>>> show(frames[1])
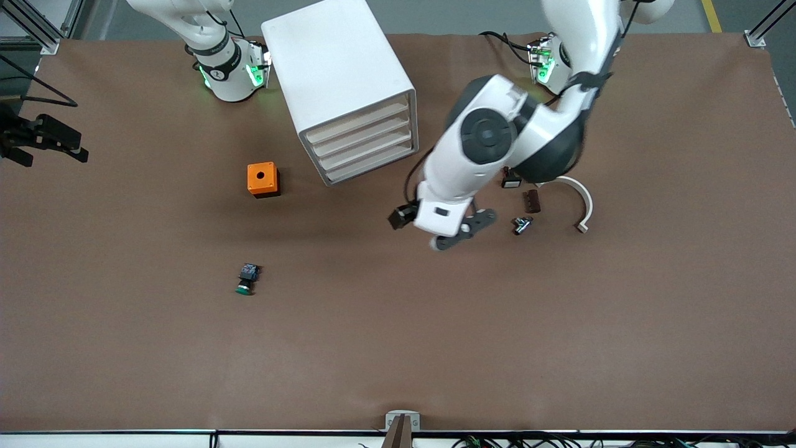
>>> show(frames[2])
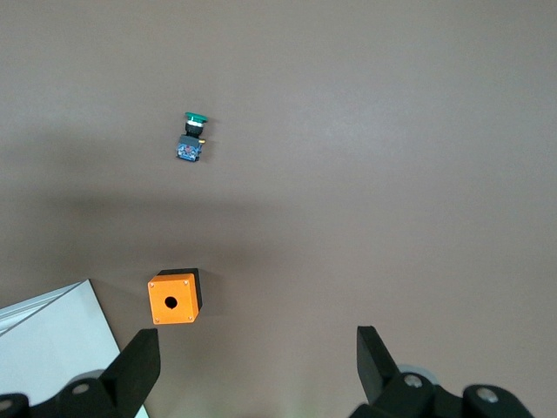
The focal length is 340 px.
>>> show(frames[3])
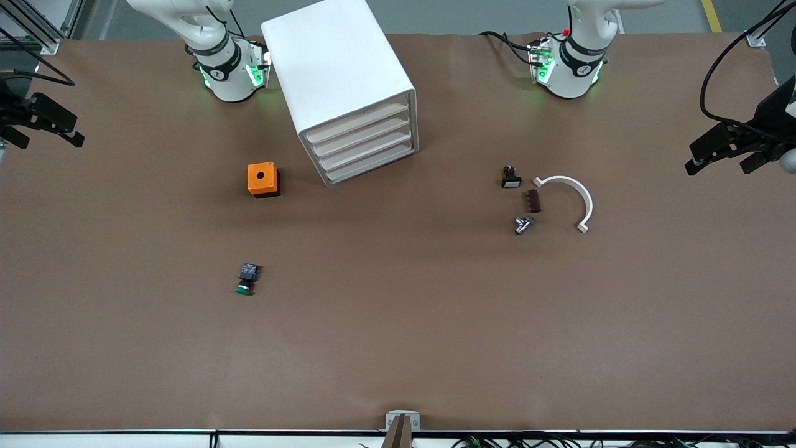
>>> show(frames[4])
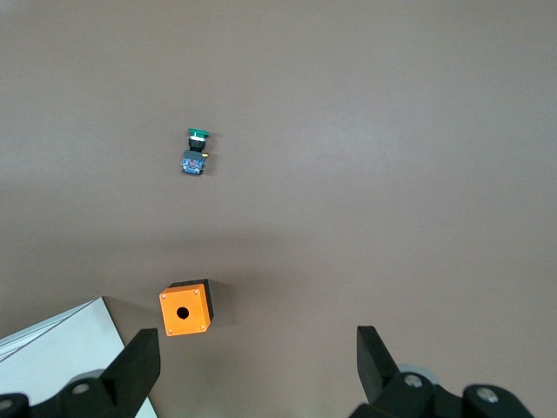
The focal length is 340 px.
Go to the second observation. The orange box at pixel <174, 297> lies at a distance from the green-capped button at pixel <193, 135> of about 0.28 m.
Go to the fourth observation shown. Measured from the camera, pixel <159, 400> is 0.68 m away.
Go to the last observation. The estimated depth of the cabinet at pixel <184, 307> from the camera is 0.59 m.
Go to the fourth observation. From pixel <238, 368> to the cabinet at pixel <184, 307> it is 0.18 m.
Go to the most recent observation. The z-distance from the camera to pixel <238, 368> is 0.66 m.
